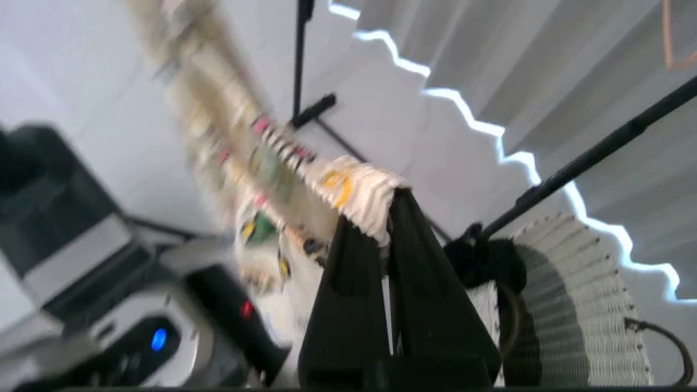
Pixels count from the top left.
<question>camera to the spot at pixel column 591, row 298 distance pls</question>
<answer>0.79 metres.</answer>
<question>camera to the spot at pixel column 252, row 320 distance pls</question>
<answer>0.75 metres.</answer>
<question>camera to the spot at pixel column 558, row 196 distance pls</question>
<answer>1.34 metres.</answer>
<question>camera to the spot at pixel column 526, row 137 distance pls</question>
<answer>1.29 metres.</answer>
